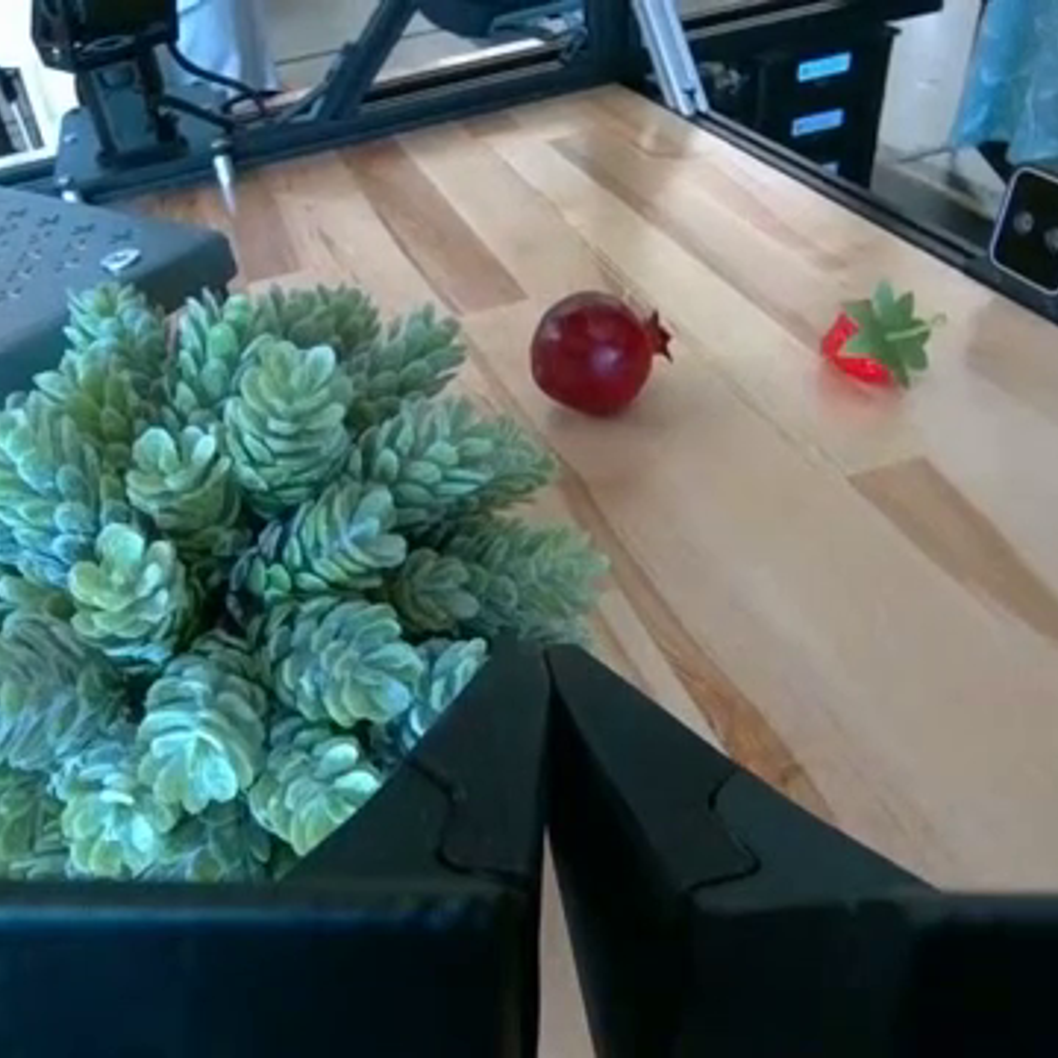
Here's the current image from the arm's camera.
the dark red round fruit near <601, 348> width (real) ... 48 mm
